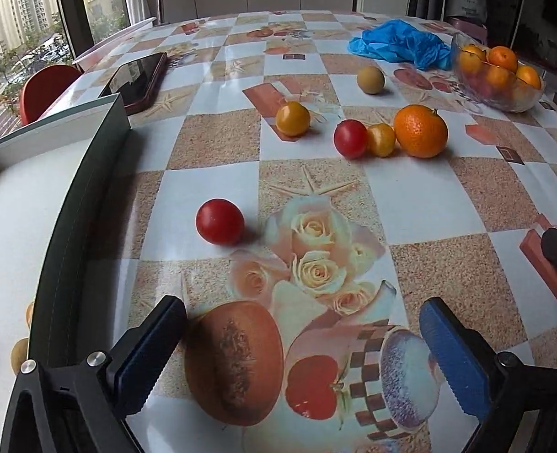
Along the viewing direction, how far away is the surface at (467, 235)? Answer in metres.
0.130 meters
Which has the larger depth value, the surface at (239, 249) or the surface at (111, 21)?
The surface at (111, 21)
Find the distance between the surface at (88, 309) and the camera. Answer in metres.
0.117 meters
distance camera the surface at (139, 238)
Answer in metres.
0.143 meters
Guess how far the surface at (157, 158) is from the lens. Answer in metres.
0.182 meters
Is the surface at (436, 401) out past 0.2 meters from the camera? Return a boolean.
False
